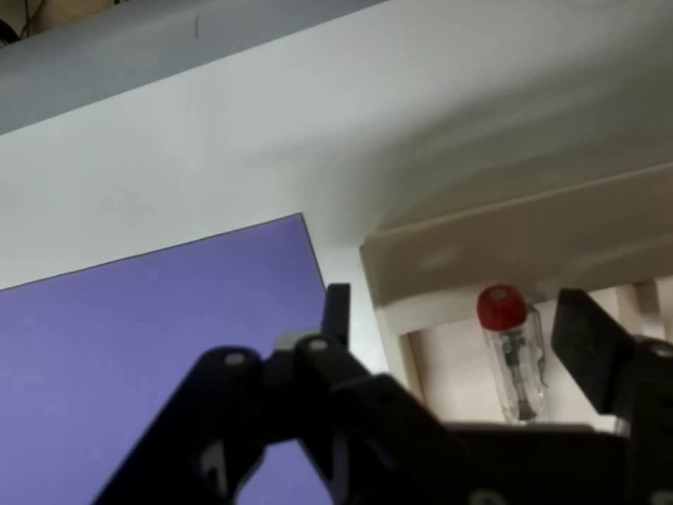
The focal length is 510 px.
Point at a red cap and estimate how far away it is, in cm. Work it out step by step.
Position in the image: (501, 307)
Edges: (477, 308), (526, 308)
Apparent span = 526 - 477 = 49 px
Physical span ~ 1.6 cm
Distance from the camera = focal length * physical span / apparent span = 510 * 1.6 / 49 = 16.7 cm
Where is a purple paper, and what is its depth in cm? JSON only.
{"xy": [52, 360], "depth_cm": 22.4}
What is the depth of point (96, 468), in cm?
23.3
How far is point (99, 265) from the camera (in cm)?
21.5
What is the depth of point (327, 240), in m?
0.206
